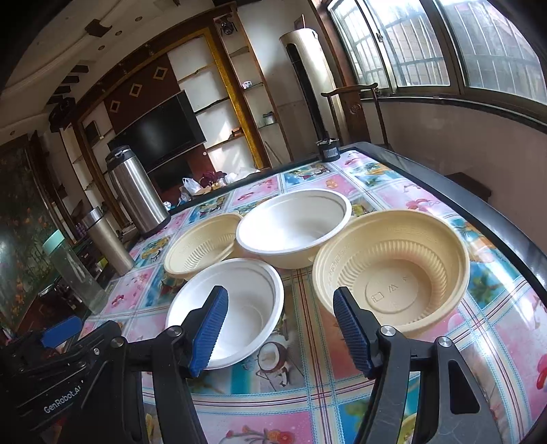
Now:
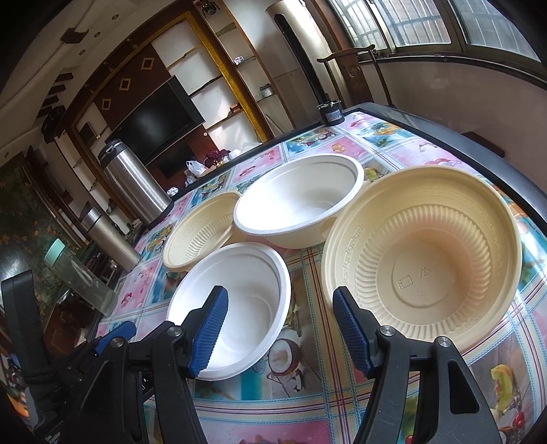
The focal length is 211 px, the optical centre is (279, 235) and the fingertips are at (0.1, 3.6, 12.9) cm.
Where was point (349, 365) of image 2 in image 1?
[329, 364]
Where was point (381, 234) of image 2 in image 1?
[359, 258]
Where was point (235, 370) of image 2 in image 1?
[223, 364]
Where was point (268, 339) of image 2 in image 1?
[258, 340]
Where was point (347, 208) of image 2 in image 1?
[334, 237]
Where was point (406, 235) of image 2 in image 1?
[381, 262]
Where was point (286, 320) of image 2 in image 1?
[276, 326]
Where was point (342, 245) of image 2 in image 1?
[327, 266]
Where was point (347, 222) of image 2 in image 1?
[333, 247]
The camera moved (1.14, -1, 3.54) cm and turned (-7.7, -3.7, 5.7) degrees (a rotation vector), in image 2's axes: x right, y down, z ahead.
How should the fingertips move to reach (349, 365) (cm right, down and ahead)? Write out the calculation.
In image 1: (329, 364)
Lens distortion: large, but it mostly cancels out here
Without the rotation = (329, 364) rotated by (7.7, 3.7, -5.7) degrees = (350, 324)
Shift in y = 324 - 365 = -41 px
Pixels from centre = 324 - 235 = 89 px
Depth = (focal length × move down - pixels from centre × move ahead) / shift = (211 × (-1) - 89 × 3.54) / (-41) = (-211 - 315.06) / (-41) = -526.06 / (-41) = 12.8 cm
Right of the camera ≈ 5.2 cm
Down from the camera ≈ 9.7 cm
From the fingertips = (right, down, depth) - fingertips = (5.2, 9.7, 12.8) - (0.1, 3.6, 12.9) = (5.1, 6.1, -0.1) cm
Is that point where the fingertips would close? no
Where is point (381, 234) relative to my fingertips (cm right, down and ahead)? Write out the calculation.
In image 1: (359, 258)
Lens distortion: too large to triangulate
Estimated depth ≈ 16.4 cm
Right of the camera ≈ 8.7 cm
Down from the camera ≈ -0.1 cm
From the fingertips = (right, down, depth) - fingertips = (8.7, -0.1, 16.4) - (0.1, 3.6, 12.9) = (8.6, -3.7, 3.5) cm
Is that point where the fingertips would close? no
